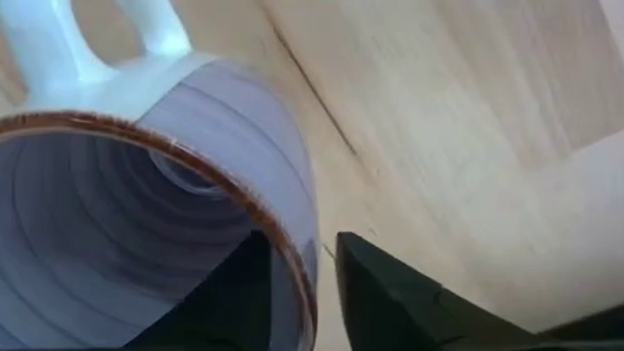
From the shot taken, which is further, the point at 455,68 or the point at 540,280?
the point at 540,280

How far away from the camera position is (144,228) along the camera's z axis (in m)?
0.15

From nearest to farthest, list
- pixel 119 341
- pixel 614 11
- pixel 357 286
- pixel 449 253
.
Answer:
pixel 357 286 → pixel 119 341 → pixel 614 11 → pixel 449 253

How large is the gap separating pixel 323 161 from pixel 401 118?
35 mm

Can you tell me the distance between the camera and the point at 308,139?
0.598 ft

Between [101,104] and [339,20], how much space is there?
10.6cm

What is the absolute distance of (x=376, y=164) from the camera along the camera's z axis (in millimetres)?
186

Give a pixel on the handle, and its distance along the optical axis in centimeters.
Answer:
[86,9], 16.1 centimeters

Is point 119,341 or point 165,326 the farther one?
point 119,341

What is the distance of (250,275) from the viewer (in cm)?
7.9

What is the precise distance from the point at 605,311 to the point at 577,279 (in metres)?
0.02

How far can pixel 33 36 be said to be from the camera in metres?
0.08

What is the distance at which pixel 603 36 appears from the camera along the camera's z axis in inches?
6.32

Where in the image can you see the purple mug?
(107, 189)

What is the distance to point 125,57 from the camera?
169 millimetres

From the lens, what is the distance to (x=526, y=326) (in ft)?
0.73

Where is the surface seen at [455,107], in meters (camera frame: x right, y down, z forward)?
(0.053, -0.025, 0.174)

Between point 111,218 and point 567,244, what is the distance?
0.18 meters

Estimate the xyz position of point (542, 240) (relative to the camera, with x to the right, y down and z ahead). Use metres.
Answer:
(0.097, 0.028, 0.200)
